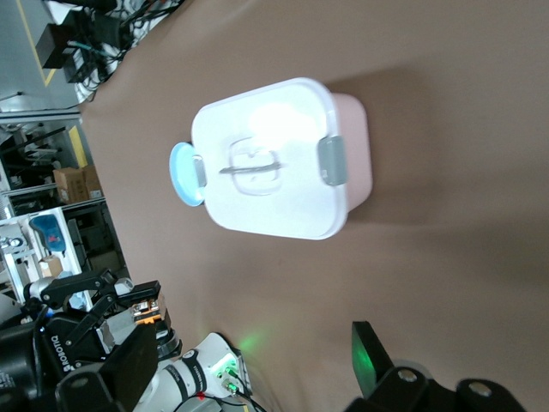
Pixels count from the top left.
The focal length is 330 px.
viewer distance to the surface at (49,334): 33.7 centimetres
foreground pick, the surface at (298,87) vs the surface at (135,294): The surface at (135,294)
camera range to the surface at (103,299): 32.7 centimetres
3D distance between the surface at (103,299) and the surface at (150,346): 22.0 centimetres
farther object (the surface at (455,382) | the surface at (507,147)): The surface at (455,382)
